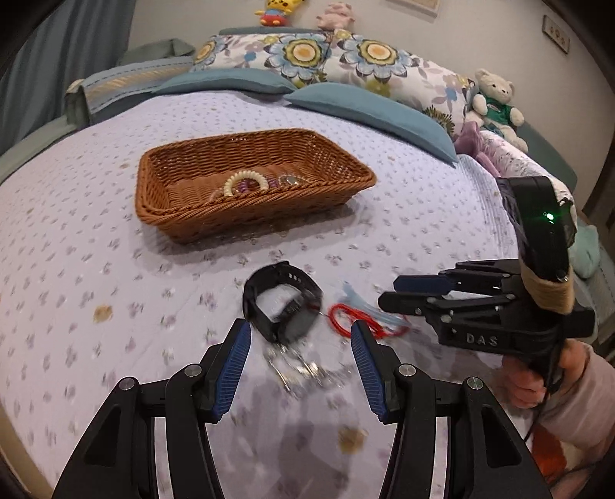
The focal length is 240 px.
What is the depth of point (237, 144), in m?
0.328
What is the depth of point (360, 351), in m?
0.103
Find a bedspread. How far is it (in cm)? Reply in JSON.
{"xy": [101, 300], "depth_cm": 15.9}
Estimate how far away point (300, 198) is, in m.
0.236
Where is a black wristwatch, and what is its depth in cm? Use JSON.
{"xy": [293, 323], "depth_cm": 16.5}
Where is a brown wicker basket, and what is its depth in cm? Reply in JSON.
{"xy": [178, 179], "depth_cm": 30.3}
